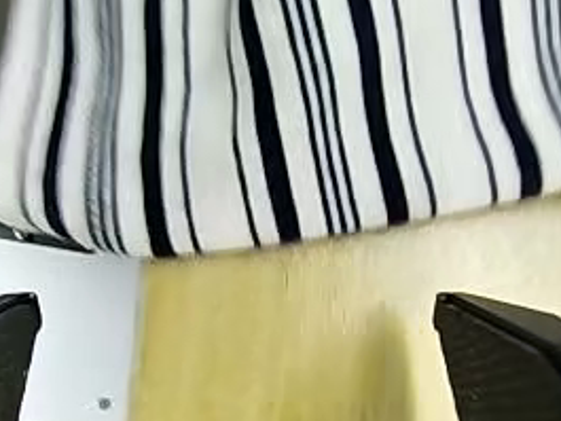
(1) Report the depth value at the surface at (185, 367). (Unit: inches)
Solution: 5.0
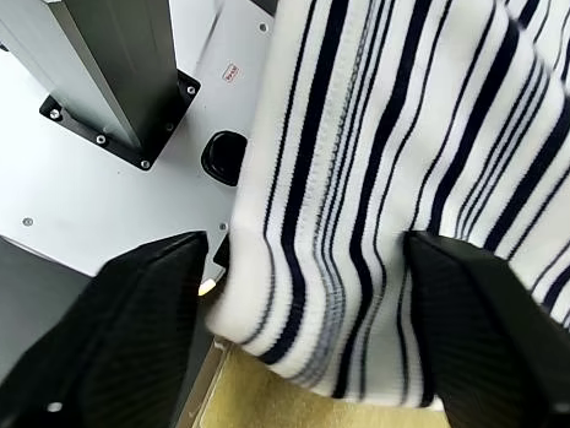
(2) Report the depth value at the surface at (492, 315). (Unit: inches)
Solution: 2.3
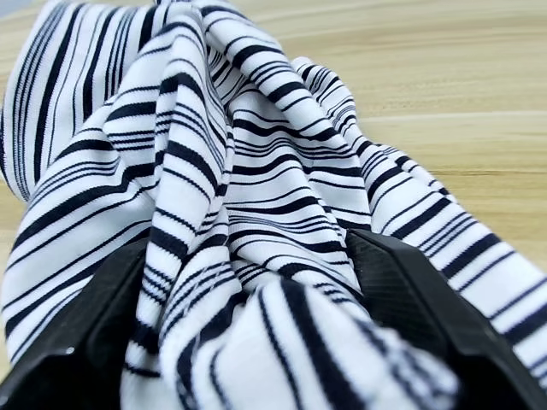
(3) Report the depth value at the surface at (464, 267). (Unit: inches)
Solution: 3.4
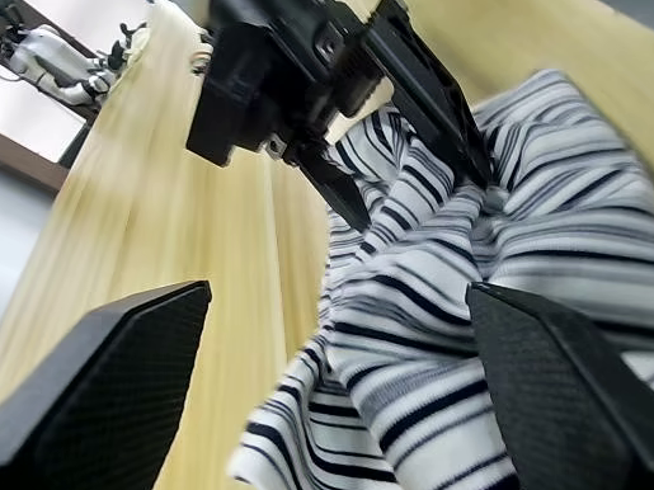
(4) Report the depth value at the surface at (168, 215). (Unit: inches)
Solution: 19.2
